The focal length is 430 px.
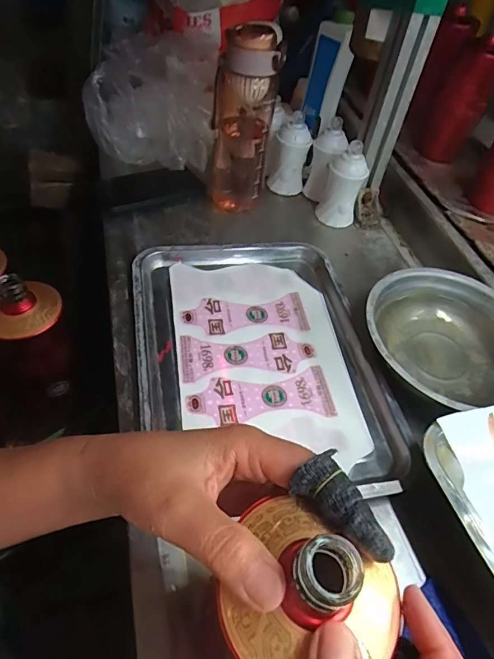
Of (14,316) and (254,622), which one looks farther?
(14,316)

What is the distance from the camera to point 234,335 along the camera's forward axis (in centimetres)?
49.8

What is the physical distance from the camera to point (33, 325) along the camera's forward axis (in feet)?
1.42

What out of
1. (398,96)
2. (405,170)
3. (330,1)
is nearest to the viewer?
(398,96)

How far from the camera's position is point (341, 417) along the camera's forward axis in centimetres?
44.3

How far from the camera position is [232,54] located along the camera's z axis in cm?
52.8

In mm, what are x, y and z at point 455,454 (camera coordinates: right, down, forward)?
(182, 109, 377)

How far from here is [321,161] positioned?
0.66m

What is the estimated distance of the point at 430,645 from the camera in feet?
0.57

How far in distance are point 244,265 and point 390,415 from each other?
0.27m

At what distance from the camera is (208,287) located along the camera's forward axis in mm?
541

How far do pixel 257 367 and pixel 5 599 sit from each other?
1.025 ft

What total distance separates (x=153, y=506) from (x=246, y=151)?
0.57 m

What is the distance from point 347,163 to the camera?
61.0 cm

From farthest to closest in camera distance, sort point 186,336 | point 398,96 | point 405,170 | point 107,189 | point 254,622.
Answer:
point 405,170, point 107,189, point 398,96, point 186,336, point 254,622

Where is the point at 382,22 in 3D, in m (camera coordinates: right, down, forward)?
(0.171, -0.387, 0.543)

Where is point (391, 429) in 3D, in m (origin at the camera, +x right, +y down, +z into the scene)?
(0.145, 0.101, 0.435)

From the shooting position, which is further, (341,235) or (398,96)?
(341,235)

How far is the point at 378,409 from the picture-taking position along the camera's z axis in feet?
1.47

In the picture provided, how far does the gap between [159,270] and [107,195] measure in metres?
0.19

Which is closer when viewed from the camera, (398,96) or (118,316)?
(118,316)

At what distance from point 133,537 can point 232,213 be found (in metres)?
0.47

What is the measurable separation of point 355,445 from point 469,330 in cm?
22.6
